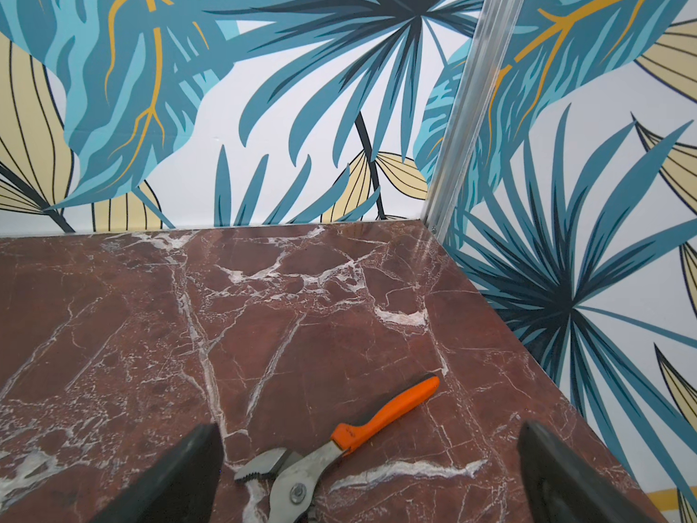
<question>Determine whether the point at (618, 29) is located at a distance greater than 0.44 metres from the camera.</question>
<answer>no</answer>
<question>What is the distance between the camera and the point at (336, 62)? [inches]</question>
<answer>around 15.7 inches</answer>
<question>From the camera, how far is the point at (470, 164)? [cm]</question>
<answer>around 50.1 centimetres</answer>
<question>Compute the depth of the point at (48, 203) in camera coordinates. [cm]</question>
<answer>around 39.7 centimetres</answer>
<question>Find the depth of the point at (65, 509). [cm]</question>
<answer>around 20.6 centimetres</answer>
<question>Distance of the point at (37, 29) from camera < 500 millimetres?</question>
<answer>yes</answer>
